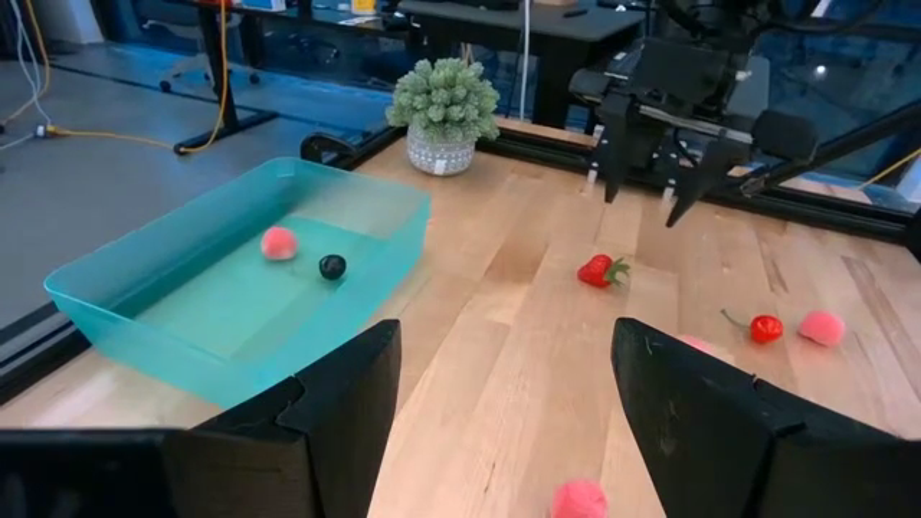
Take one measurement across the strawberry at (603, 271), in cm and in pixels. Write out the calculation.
Actual span ~ 4.9 cm
Edge pixels: (577, 271), (628, 271)
Apparent span = 628 - 577 = 51 px
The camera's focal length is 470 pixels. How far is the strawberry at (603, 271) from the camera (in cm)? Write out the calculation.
Distance = focal length * actual span / apparent span = 470 * 4.9 / 51 = 45.2 cm
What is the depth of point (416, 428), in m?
0.319
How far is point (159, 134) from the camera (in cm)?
308.5
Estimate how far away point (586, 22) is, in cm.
107.1
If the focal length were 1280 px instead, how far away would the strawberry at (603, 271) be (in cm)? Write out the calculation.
Distance = focal length * actual span / apparent span = 1280 * 4.9 / 51 = 123.0 cm
